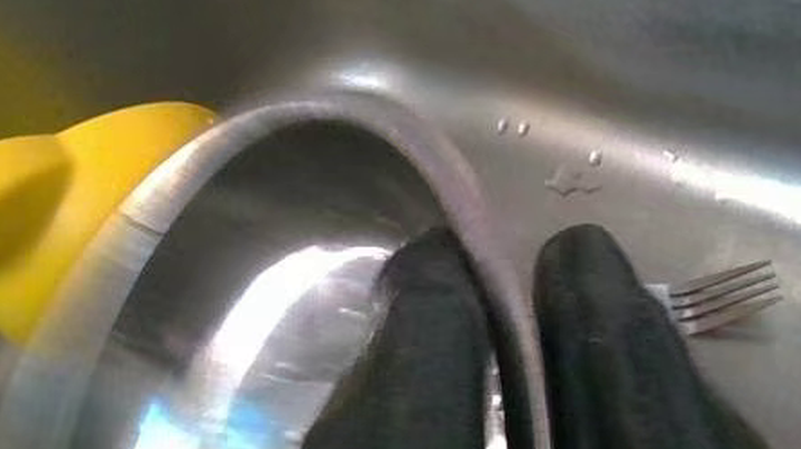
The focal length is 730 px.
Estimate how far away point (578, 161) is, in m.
0.310
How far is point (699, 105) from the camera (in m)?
0.271
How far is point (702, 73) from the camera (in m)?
0.259
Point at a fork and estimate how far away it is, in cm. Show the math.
Pixel: (720, 294)
Endpoints: (710, 275), (722, 328)
Apparent span = sqrt((722 - 710)^2 + (328 - 275)^2) = 54 px
True span ≈ 2.1 cm
Depth = focal length * true span / apparent span = 730 * 2.1 / 54 = 28.4 cm
